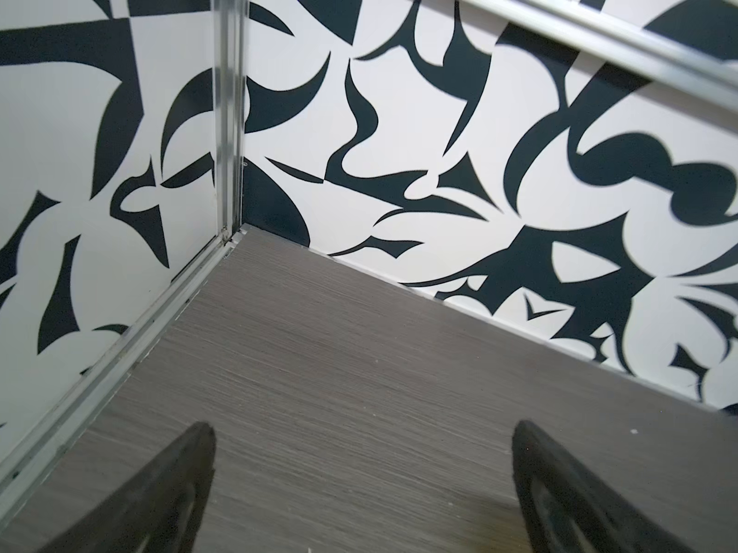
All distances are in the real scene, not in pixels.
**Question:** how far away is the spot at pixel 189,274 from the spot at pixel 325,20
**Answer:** Approx. 381 mm

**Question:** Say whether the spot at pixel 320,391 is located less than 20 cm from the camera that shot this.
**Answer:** Nope

